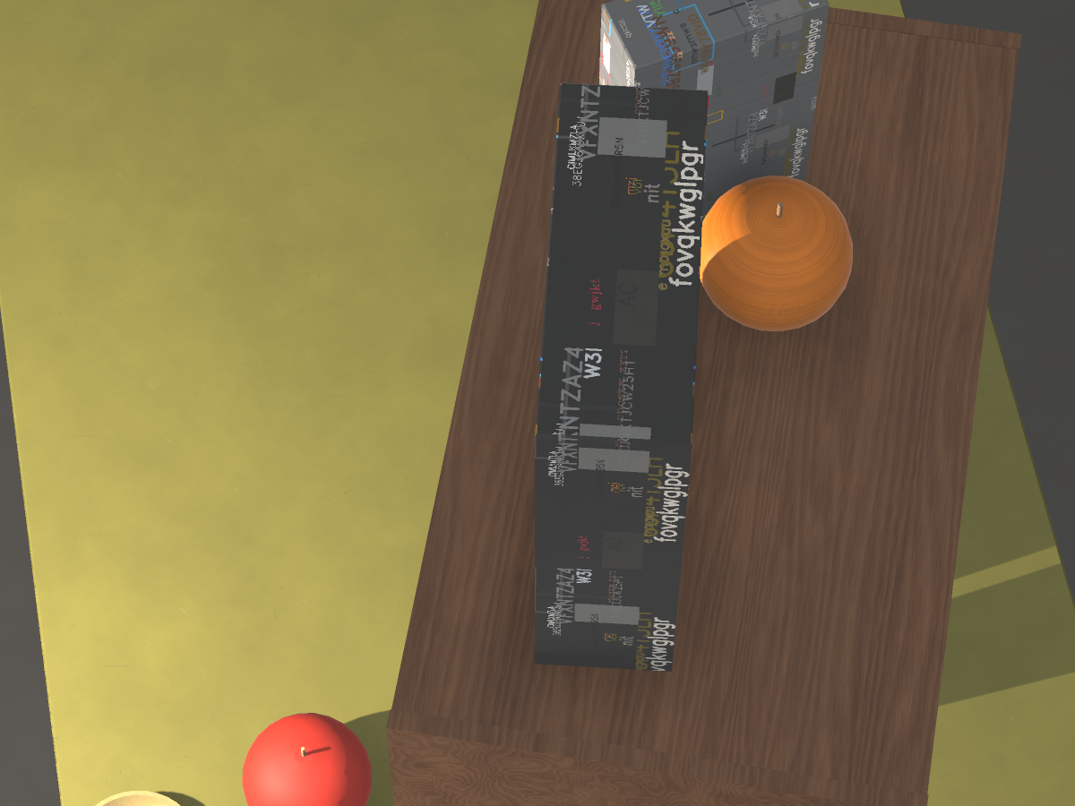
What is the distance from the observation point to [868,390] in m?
1.59

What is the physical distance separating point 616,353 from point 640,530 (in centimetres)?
9.0

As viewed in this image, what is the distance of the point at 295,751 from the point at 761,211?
2.267ft

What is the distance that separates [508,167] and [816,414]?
20.2 cm

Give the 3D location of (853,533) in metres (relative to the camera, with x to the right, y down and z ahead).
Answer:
(0.147, 0.061, 1.550)

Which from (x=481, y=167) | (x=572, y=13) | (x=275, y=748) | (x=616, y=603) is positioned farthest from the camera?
(x=481, y=167)

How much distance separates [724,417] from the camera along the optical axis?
5.180 ft

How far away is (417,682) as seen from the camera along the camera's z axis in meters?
1.51

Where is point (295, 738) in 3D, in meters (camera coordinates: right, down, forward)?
(-0.155, 0.214, 2.120)

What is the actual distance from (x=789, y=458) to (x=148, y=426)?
0.84 metres

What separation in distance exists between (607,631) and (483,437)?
0.454 feet

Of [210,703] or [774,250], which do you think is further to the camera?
[210,703]

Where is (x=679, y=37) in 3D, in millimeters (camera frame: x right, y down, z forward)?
(63, -163, 1477)

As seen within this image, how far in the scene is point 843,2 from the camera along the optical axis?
8.159 ft

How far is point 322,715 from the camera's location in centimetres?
214.5

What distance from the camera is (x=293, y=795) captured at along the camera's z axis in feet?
6.91

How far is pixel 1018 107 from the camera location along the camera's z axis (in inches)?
130.92

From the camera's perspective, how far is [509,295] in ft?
5.29

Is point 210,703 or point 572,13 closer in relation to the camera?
point 572,13

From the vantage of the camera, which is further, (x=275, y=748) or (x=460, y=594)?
(x=275, y=748)

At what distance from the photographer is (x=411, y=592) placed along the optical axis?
7.391 feet

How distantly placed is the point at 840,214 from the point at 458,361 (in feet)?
2.61

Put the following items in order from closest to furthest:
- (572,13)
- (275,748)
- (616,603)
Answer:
1. (616,603)
2. (572,13)
3. (275,748)
